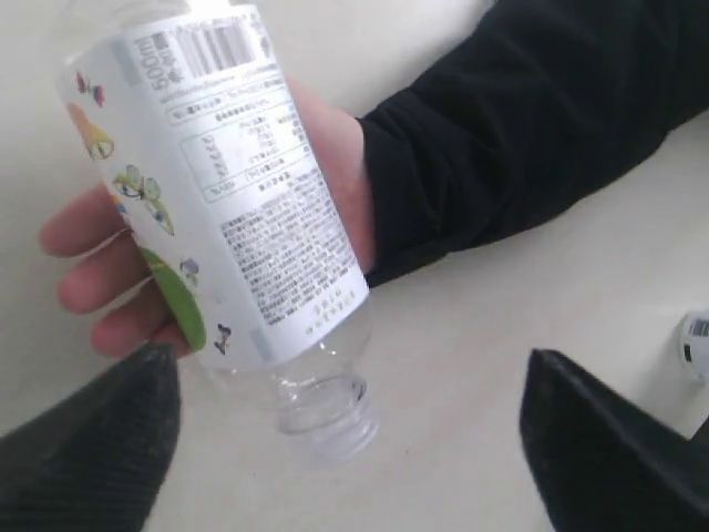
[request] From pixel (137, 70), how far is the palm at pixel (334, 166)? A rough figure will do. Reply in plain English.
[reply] I'd say 9 centimeters.
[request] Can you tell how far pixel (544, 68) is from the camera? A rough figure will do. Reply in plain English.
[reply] Pixel (544, 68) sits about 26 centimeters away.
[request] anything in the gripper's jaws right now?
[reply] No, nothing
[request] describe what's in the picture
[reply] A person's hand in a black sleeve holds a clear bottle with a white printed label over a pale surface, with two dark blurry gripper fingers at the bottom edge.
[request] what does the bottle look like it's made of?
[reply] Clear plastic
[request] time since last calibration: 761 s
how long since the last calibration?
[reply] It's been 761 s since the last calibration.
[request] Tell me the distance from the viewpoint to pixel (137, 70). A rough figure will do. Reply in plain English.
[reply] Around 14 centimeters.
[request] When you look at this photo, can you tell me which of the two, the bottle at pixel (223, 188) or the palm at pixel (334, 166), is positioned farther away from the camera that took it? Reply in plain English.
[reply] The palm.
